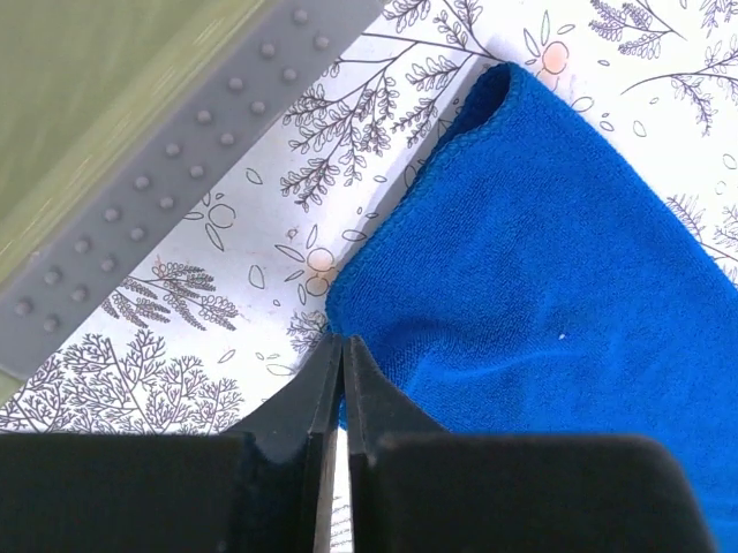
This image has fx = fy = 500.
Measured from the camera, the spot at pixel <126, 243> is 7.1 centimeters away.
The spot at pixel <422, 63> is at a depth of 15.8 centimeters.
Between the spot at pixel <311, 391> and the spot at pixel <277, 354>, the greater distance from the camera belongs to the spot at pixel <277, 354>.
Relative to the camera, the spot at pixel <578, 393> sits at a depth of 23.5 centimeters.
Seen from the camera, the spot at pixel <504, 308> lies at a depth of 20.0 centimeters.
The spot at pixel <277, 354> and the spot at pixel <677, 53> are 18.7 centimeters apart.
